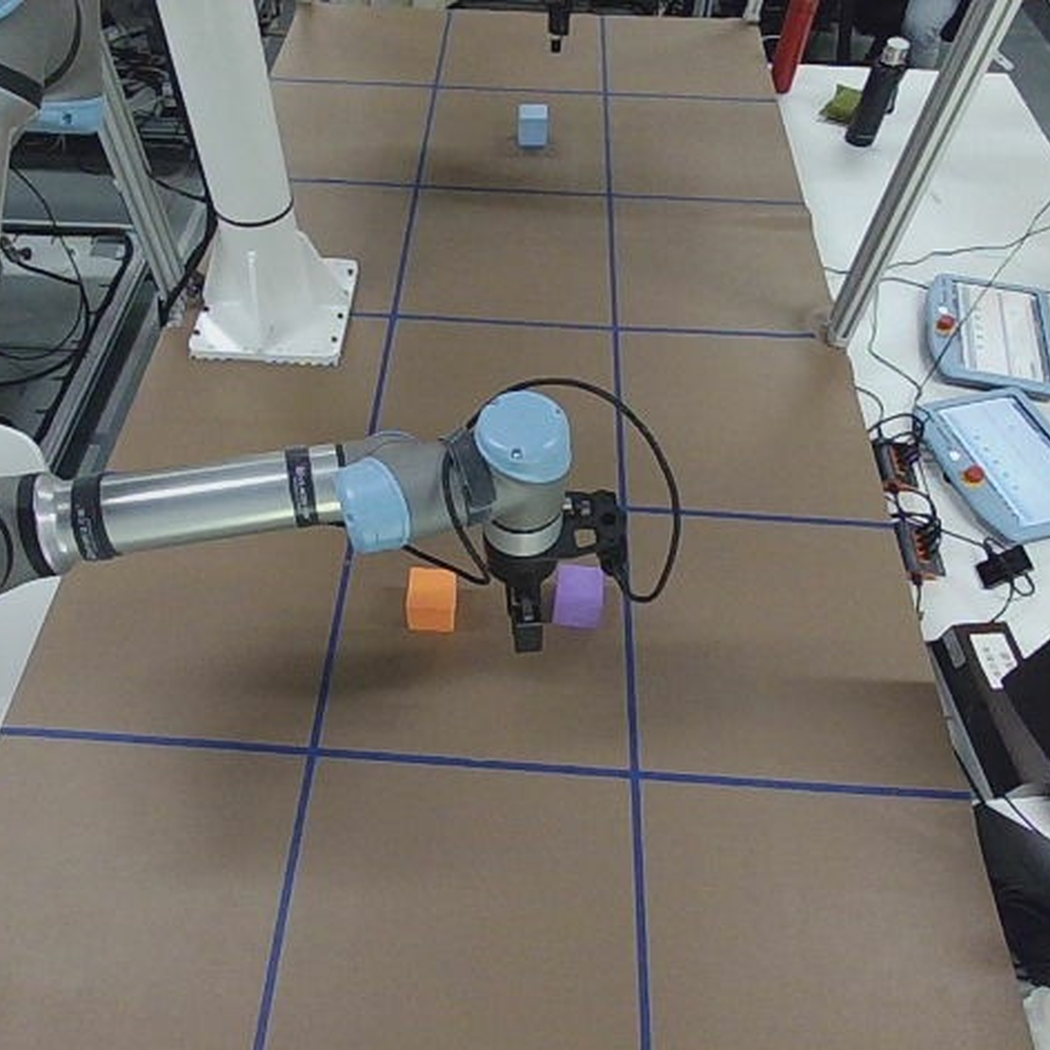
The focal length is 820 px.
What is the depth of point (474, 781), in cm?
99.5
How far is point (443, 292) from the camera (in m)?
1.51
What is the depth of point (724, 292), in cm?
151.4
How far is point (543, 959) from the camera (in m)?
0.89
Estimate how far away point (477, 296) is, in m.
1.51
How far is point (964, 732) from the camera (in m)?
1.13
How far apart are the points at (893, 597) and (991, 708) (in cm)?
18.5
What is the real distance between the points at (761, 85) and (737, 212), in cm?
53.2
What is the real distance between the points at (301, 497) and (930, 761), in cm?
82.7
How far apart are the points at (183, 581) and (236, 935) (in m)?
0.47
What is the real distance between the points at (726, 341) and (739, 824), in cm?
83.3
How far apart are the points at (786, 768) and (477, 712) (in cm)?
38.5
